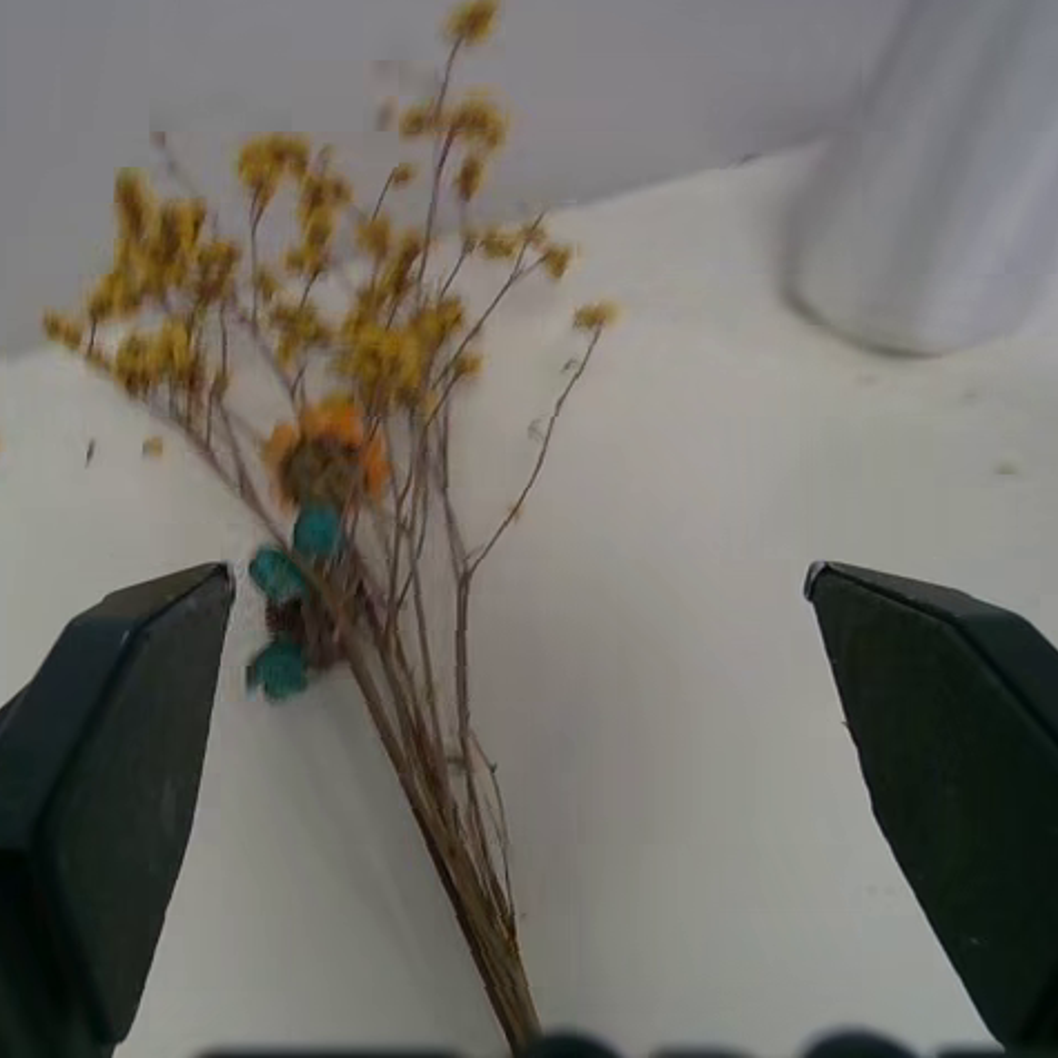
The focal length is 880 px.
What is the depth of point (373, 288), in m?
0.286
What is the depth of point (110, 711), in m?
0.069
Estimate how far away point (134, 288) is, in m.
0.291
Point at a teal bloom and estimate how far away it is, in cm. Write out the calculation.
Pixel: (279, 669)
Edge pixels: (247, 685), (303, 657)
Apparent size = sqrt((303 - 247)^2 + (685 - 657)^2) = 63 px
Actual size ≈ 1.6 cm
Distance from the camera = focal length * actual size / apparent size = 880 * 1.6 / 63 = 22.3 cm
